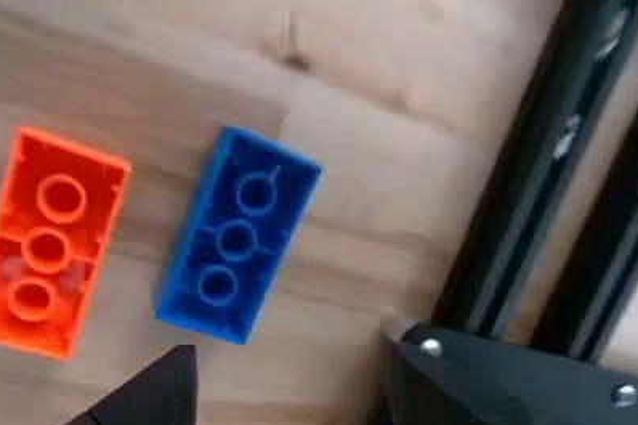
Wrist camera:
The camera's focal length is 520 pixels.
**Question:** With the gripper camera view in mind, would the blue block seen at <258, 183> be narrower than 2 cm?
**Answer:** No.

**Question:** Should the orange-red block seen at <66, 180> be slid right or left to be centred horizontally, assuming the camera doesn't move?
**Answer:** right

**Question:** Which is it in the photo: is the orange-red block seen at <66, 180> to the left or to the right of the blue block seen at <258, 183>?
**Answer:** left

